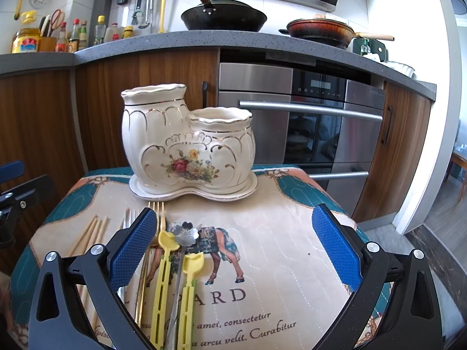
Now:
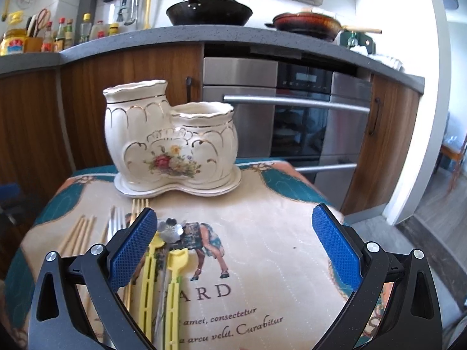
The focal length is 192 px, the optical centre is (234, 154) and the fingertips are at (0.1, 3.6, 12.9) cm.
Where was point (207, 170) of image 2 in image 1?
[224, 176]
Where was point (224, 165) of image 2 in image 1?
[242, 171]
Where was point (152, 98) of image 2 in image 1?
[171, 102]
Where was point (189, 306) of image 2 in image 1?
[204, 310]
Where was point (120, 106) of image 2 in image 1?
[138, 109]
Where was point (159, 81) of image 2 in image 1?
[178, 85]
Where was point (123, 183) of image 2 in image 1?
[138, 185]
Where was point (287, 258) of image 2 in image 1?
[302, 265]
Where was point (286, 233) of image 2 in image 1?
[300, 239]
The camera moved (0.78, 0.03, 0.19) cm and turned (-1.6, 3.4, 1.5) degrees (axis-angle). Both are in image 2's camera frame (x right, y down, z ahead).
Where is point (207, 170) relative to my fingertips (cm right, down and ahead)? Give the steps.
In image 1: (224, 176)
Lens distortion: small
Corrected for the turn = (224, 176) rotated by (1.6, -3.4, -1.5) degrees = (213, 171)
Parallax in x = 213 − 207 = 6 px, too small to triangulate
Depth by eye ≈ 22.2 cm
Right of the camera = (x − centre x) × depth ÷ focal length = (207 − 234) × 22.2 ÷ 192 = -3.1 cm
Down from the camera = (y − centre y) × depth ÷ focal length = (170 − 154) × 22.2 ÷ 192 = 1.8 cm
From the fingertips = (right, down, depth) − fingertips = (-3.1, 1.8, 22.2) − (0.1, 3.6, 12.9) = (-3.2, -1.8, 9.3) cm
Between the fingers? no
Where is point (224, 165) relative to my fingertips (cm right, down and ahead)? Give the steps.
In image 1: (242, 171)
Lens distortion: small
Corrected for the turn = (242, 171) rotated by (1.6, -3.4, -1.5) degrees = (231, 166)
Parallax in x = 231 − 224 = 7 px, too small to triangulate
Depth by eye ≈ 23.4 cm
Right of the camera = (x − centre x) × depth ÷ focal length = (224 − 234) × 23.4 ÷ 192 = -1.2 cm
Down from the camera = (y − centre y) × depth ÷ focal length = (165 − 154) × 23.4 ÷ 192 = 1.3 cm
From the fingertips = (right, down, depth) − fingertips = (-1.2, 1.3, 23.4) − (0.1, 3.6, 12.9) = (-1.3, -2.3, 10.5) cm
Between the fingers? no
